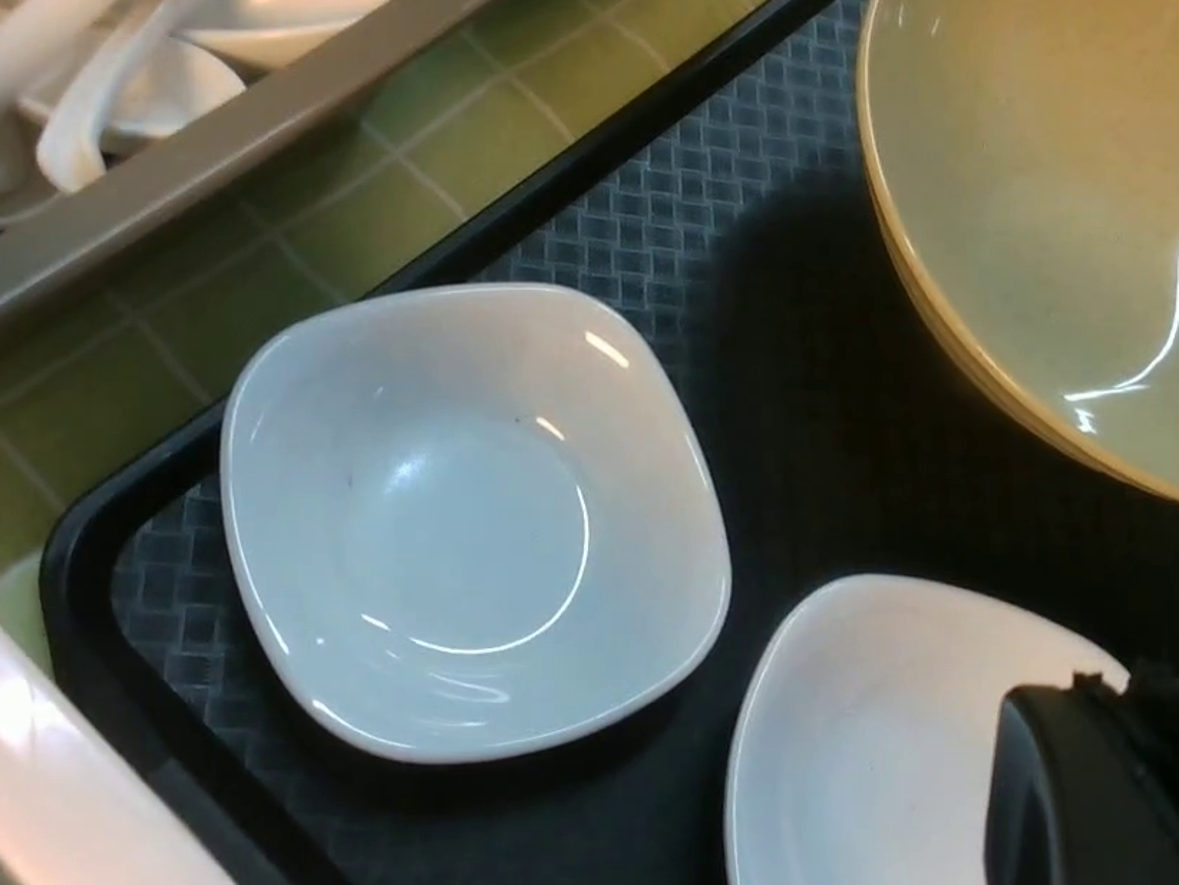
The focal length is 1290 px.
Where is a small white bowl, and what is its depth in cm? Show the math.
Location: (479, 551)
Edge pixels: (239, 582), (702, 459)
Span in pixels = sqrt((702 - 239)^2 + (582 - 459)^2) = 479 px
Real span ≈ 12.7 cm
Distance = focal length * real span / span in pixels = 1290 * 12.7 / 479 = 34.2 cm
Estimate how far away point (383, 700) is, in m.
0.321
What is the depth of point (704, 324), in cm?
41.2
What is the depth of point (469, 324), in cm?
36.3
